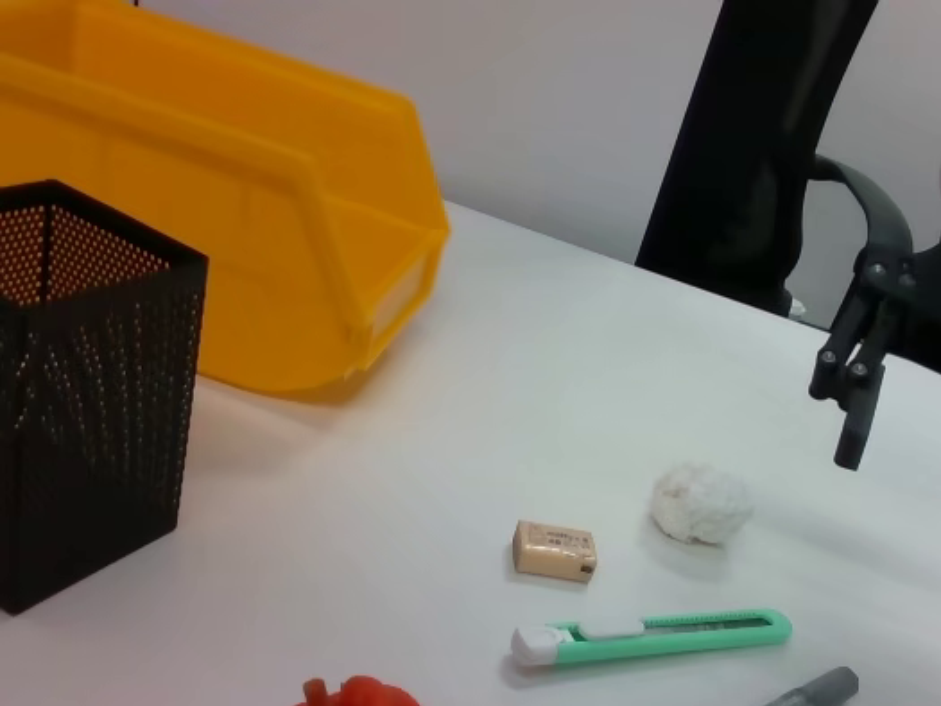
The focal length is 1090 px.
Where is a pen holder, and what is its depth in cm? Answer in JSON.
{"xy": [101, 296], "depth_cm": 31.6}
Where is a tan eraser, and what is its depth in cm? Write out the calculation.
Location: (547, 551)
Edge pixels: (514, 545), (595, 558)
Span in pixels = √((595 − 514)² + (558 − 545)²) = 82 px
Real span ≈ 3.3 cm
Distance from the camera = focal length × real span / span in pixels = 1090 × 3.3 / 82 = 43.9 cm
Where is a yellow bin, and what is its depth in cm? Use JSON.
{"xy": [289, 169], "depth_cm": 42.9}
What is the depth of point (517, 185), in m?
0.821
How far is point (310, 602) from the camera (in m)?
0.390
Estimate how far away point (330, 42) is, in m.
0.784
